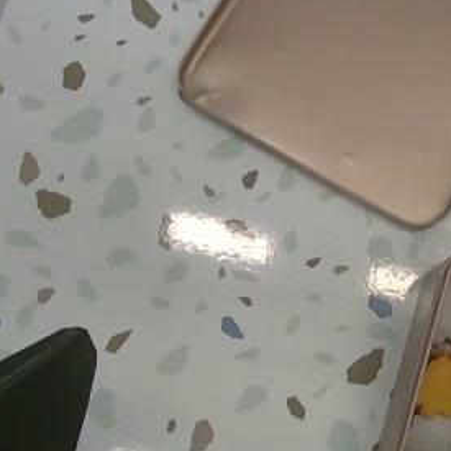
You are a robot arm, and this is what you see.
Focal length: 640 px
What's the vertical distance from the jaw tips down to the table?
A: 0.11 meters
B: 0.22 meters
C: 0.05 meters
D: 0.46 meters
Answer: B
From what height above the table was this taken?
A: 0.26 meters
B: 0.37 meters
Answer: B
